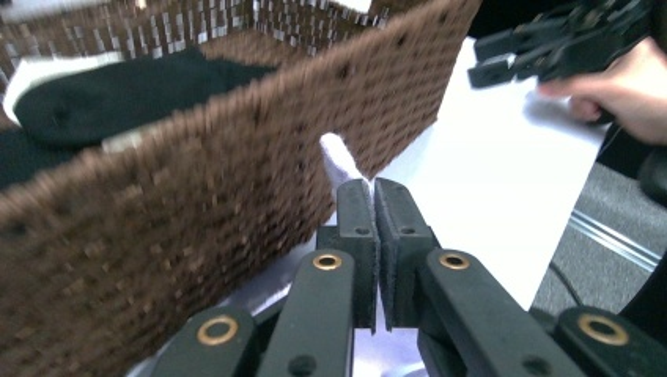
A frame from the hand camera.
Input: In this photo, does the spot at pixel (290, 280) lie less than 11 inches from the point the shot was taken from?
1: Yes
2: No
Output: 1
Input: farther from camera: the spot at pixel (477, 217) than the spot at pixel (221, 170)?
1: No
2: Yes
Output: 2
Input: Quick sanity check: the spot at pixel (603, 237) more than 28 inches out from the camera?
1: No
2: Yes
Output: 2
Input: Pick the farther one: the spot at pixel (68, 330) or the spot at pixel (453, 110).
1: the spot at pixel (68, 330)
2: the spot at pixel (453, 110)
Output: 2
Input: I want to know how far the spot at pixel (283, 22) is from the camera.
1: 8.3 inches
2: 14.7 inches
Output: 2
Input: Let me check the distance from the spot at pixel (290, 280) to the spot at pixel (283, 22).
1: 40.7 inches
2: 21.7 inches
3: 6.2 inches
4: 11.6 inches
Output: 4
